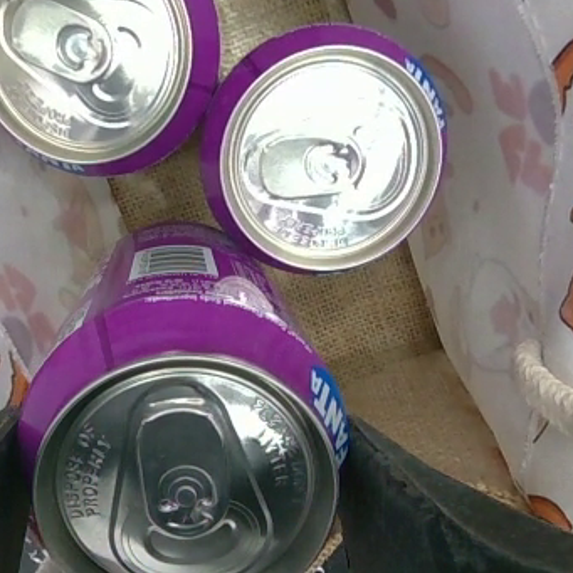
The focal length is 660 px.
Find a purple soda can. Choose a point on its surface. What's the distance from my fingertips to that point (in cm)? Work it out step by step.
Where the fingertips would meet: at (184, 422), depth: about 14.9 cm
Purple soda can: at (183, 425), depth: about 11.4 cm
Forward = object depth - fingertip depth = 11.4 - 14.9 = -3.5 cm
Right of the fingertips: about 0.0 cm
Down from the fingertips: about -0.4 cm
Distance = sqrt(forward^2 + right^2 + down^2) = sqrt((-3.5)^2 + 0.0^2 + (-0.4)^2) = 3.5 cm
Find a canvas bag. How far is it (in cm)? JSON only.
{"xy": [467, 343], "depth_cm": 21.1}
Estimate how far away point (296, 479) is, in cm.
11.9
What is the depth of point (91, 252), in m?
0.24
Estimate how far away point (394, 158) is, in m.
0.16
